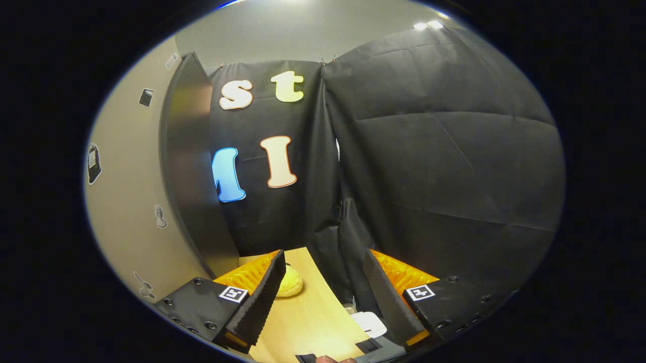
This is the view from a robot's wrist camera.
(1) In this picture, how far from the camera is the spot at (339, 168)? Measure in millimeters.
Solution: 952 millimeters.
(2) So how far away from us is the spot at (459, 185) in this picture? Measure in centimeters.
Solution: 38.1 centimeters.
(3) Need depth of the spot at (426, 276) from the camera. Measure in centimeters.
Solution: 8.1 centimeters.
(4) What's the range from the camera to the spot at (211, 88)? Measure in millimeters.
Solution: 413 millimeters.
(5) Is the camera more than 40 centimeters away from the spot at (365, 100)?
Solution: Yes.
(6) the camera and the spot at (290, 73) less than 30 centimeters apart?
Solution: No.
